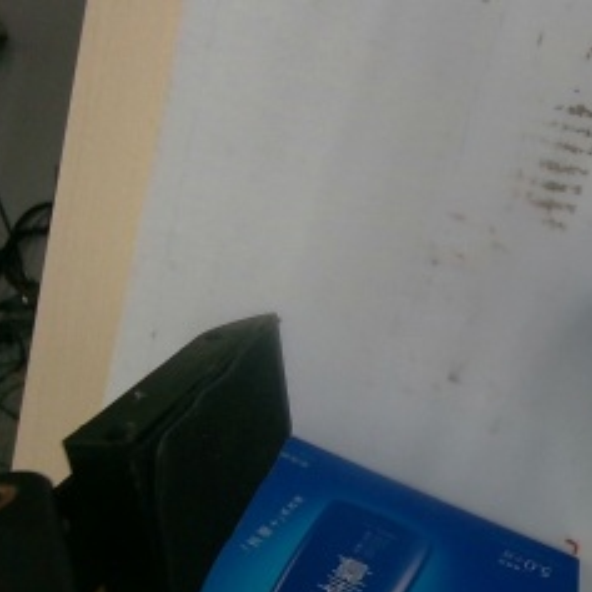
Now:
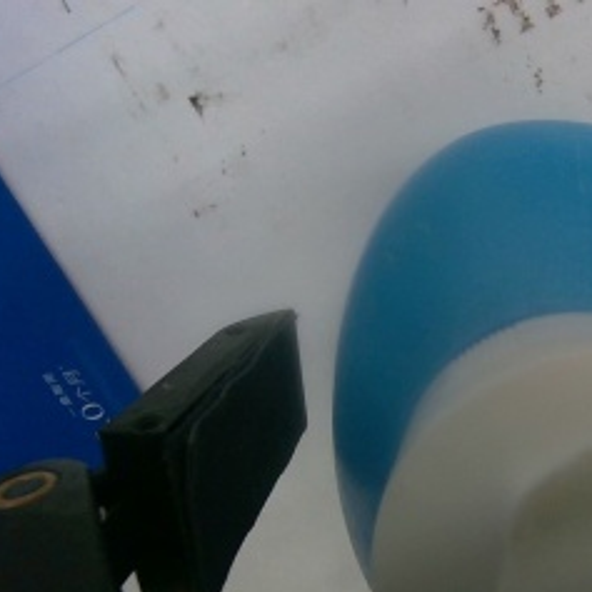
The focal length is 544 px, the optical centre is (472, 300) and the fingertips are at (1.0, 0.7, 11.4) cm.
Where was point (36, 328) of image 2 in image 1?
[476, 541]
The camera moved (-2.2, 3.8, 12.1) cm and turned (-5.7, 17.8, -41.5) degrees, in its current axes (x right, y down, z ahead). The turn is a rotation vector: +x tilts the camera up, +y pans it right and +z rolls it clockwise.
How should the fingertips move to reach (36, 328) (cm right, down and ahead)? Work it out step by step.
In image 1: (476, 541)
Lens distortion: small
Corrected for the turn = (476, 541) rotated by (5.7, -17.8, 41.5) degrees = (164, 380)
Parallax in x = 164 - 36 = 128 px
Pixels from centre = 164 - 472 = -308 px
Depth = (focal length * move right - pixels from centre * move ahead) / parallax = (544 * (-2.2) - (-308) * 12.1) / 128 = (-1196.8 - (-3726.8)) / 128 = 2530 / 128 = 19.8 cm
Right of the camera ≈ -16.1 cm
Down from the camera ≈ 1.0 cm
From the fingertips = (right, down, depth) - fingertips = (-16.1, 1.0, 19.8) - (1.0, 0.7, 11.4) = (-17.1, 0.3, 8.4) cm
If I closed now, would that point be between the fingertips? no
